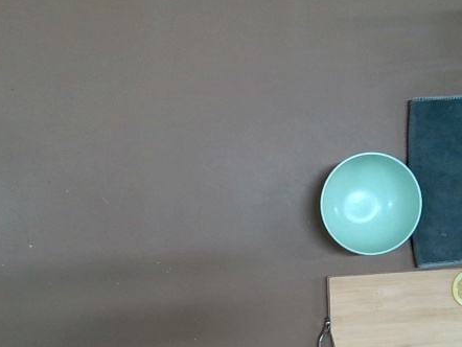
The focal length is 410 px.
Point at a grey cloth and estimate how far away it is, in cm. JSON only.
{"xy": [449, 134], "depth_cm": 56.8}
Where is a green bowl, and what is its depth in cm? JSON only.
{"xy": [371, 194], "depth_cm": 56.3}
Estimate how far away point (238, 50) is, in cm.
56.4
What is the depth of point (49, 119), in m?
0.566
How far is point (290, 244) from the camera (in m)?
0.578
